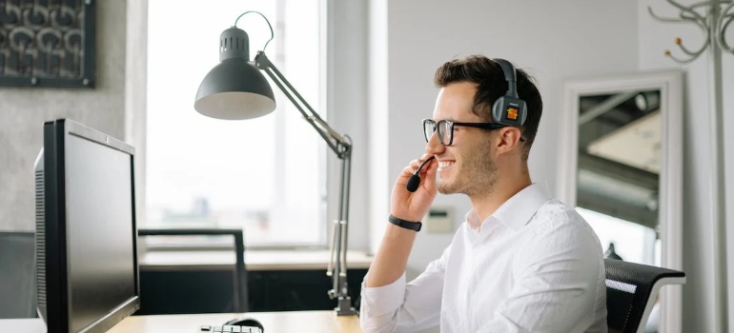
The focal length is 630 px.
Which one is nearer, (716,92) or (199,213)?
(716,92)

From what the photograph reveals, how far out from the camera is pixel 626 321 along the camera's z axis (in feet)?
3.49

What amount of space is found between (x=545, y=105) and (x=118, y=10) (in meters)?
1.71

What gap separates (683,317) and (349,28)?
71.1 inches

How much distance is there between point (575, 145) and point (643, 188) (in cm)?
30

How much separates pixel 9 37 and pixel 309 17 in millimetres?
1190

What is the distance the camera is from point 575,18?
2543mm

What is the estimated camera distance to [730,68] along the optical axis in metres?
2.12

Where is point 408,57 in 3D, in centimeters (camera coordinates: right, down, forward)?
(16, -42, 242)

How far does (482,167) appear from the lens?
4.31ft

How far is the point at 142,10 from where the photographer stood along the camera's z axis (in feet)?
8.61

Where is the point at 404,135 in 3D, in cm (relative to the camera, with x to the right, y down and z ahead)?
(14, -12, 240)

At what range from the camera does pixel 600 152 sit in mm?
2434

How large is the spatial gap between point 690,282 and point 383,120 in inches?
51.6

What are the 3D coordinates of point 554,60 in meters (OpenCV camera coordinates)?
(0.76, -0.43, 2.53)

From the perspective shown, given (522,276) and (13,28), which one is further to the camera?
(13,28)

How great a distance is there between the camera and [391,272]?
1.48 meters

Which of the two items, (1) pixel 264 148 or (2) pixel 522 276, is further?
(1) pixel 264 148

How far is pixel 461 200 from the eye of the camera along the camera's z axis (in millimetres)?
2426

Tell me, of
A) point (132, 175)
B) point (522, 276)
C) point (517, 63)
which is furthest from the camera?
point (517, 63)

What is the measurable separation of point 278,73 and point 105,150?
0.70 metres

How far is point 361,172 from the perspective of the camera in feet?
9.12

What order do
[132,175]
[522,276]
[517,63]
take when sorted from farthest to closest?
1. [517,63]
2. [132,175]
3. [522,276]
